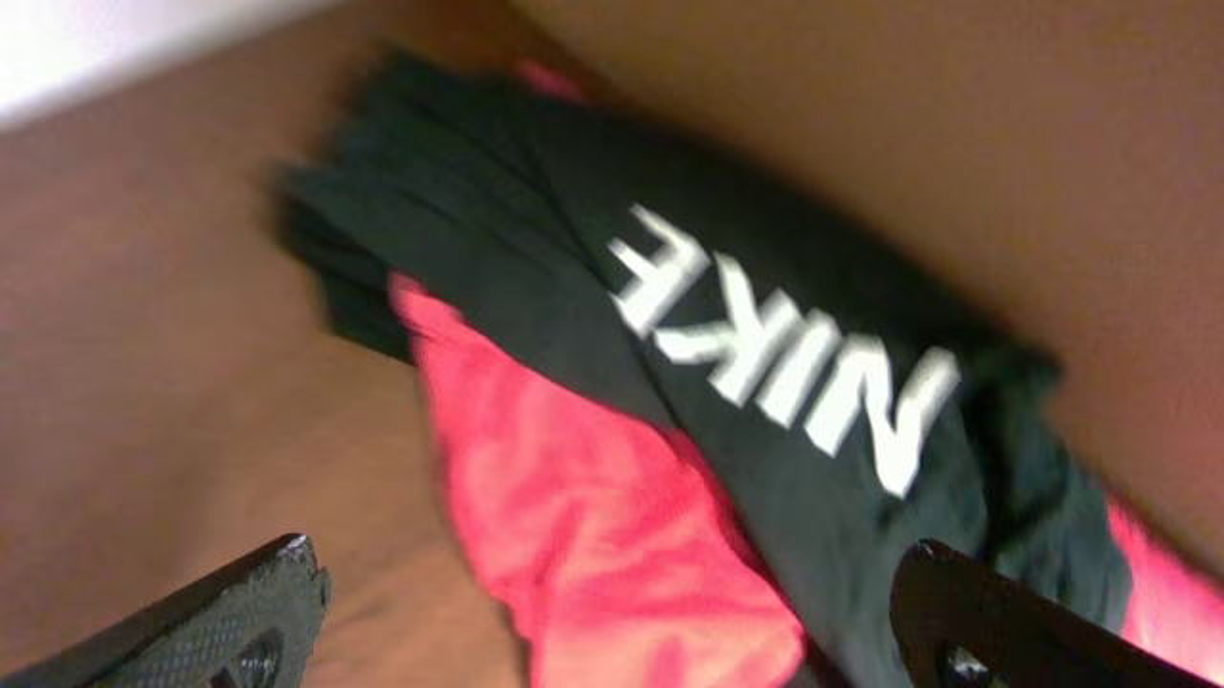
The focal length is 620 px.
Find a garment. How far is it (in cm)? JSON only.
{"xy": [685, 293], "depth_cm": 38.9}
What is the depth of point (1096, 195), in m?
0.312
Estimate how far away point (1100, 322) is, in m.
0.352
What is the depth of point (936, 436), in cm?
34.6
